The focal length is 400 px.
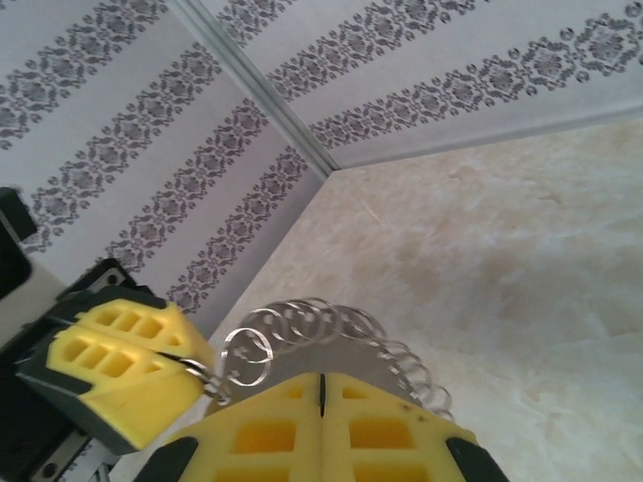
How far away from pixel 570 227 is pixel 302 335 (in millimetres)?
340

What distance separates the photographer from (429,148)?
689 mm

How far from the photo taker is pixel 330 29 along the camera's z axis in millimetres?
613

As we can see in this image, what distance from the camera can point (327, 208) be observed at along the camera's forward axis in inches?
30.58

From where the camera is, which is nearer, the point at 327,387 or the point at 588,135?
the point at 327,387

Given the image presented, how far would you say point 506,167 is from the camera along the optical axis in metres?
0.506

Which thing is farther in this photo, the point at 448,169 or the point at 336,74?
the point at 336,74

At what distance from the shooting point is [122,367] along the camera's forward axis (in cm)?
15.3

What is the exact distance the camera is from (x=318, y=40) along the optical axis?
64.5 centimetres

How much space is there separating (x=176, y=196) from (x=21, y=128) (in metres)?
0.253

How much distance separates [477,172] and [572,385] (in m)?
0.322

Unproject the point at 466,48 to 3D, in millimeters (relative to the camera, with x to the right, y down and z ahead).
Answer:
(190, -257, 513)

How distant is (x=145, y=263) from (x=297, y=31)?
0.485 metres

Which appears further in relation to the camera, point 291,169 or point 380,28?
point 291,169

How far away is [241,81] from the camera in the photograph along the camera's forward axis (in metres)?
0.803

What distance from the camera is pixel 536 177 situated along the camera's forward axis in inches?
18.14

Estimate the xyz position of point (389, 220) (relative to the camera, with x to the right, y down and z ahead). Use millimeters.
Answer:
(103, -38, 604)

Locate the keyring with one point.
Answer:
[332, 325]
